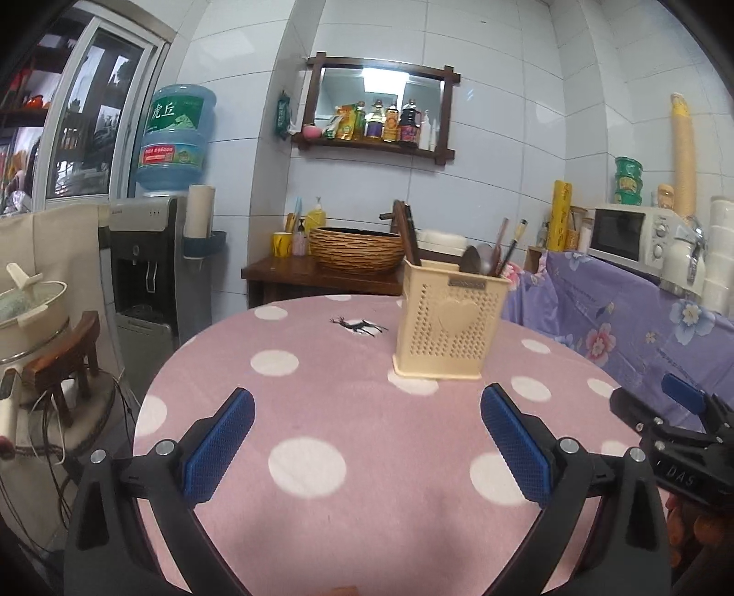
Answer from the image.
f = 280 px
Operator: So which is further, the metal spoon at (472, 259) or the wooden side table at (321, 275)?
Robot: the wooden side table
Operator: The woven basket at (355, 250) or the cream perforated utensil holder at (447, 321), farther from camera?
Robot: the woven basket
Operator: Give me the range from the camera to the round pink polka-dot table at (321, 412).
Robot: approx. 295 millimetres
Operator: How far does the surface at (401, 407) lie from the point of view of this shot?
Robot: approx. 319 millimetres
Operator: I want to know how far the surface at (461, 510) is from the camera.
Robot: approx. 181 millimetres
